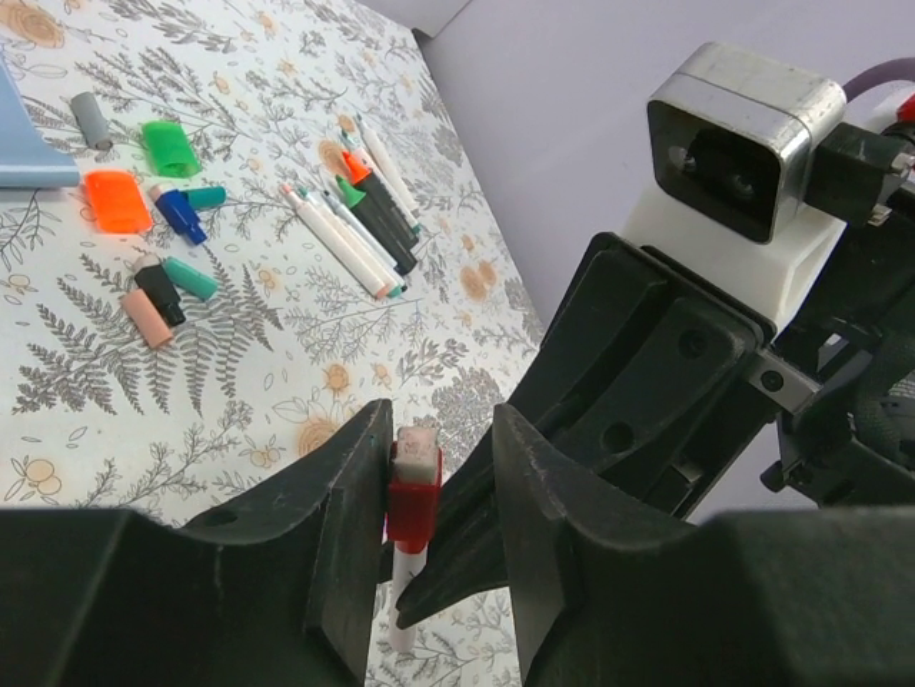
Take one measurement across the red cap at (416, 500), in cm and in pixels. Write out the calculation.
Real size: about 1.1 cm
Edge pixels: (389, 498), (436, 502)
Size in the image = sqrt((436 - 389)^2 + (502 - 498)^2) = 47 px
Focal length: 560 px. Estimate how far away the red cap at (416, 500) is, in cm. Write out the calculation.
Depth = focal length * real size / size in the image = 560 * 1.1 / 47 = 13.1 cm
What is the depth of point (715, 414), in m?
0.18
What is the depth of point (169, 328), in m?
0.30
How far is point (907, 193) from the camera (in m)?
0.18
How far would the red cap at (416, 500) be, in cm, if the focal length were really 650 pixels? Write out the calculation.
Depth = focal length * real size / size in the image = 650 * 1.1 / 47 = 15.2 cm
